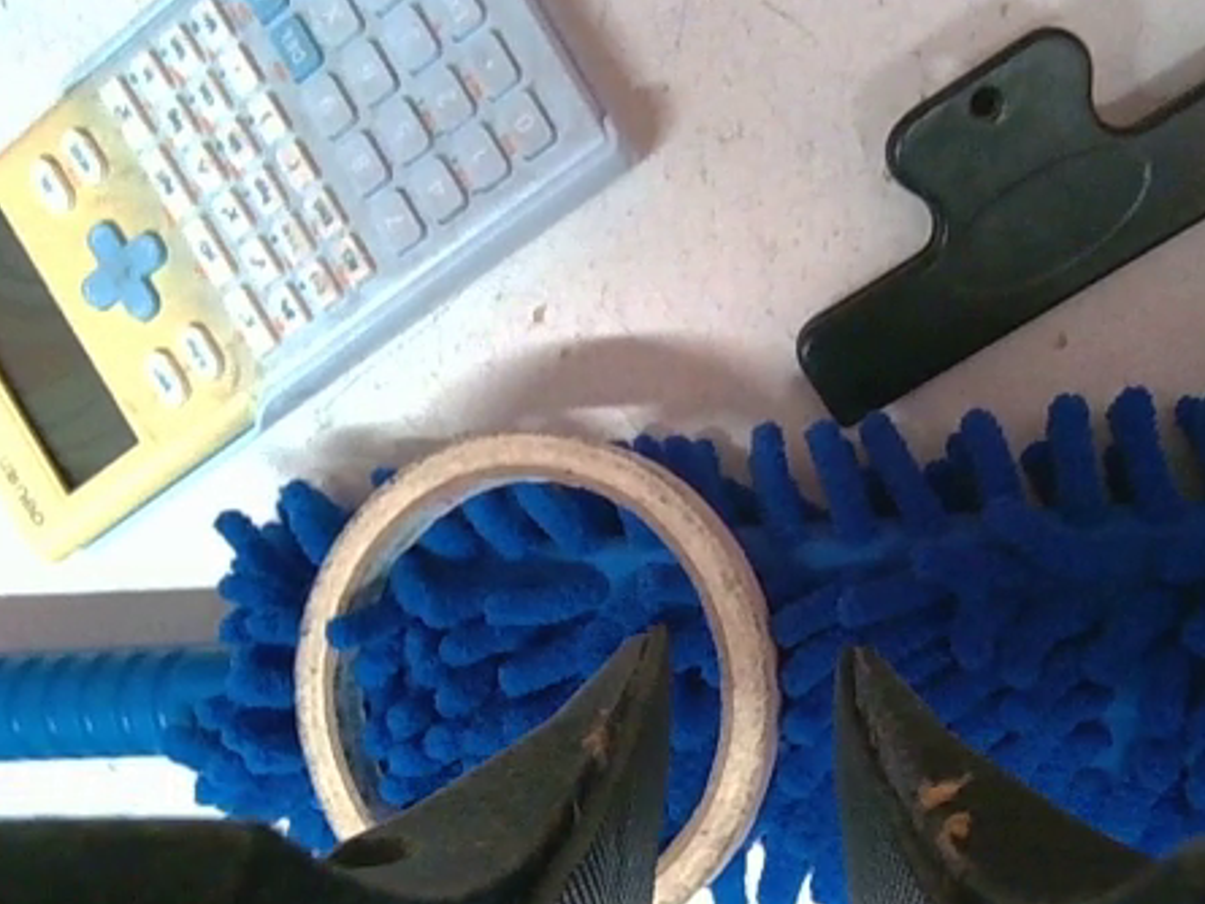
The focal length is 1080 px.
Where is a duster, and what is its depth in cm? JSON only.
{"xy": [1200, 610], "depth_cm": 16.8}
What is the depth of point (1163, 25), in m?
0.189
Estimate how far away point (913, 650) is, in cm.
17.8
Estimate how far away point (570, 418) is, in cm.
22.1
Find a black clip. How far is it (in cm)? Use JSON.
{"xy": [1065, 217], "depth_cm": 18.7}
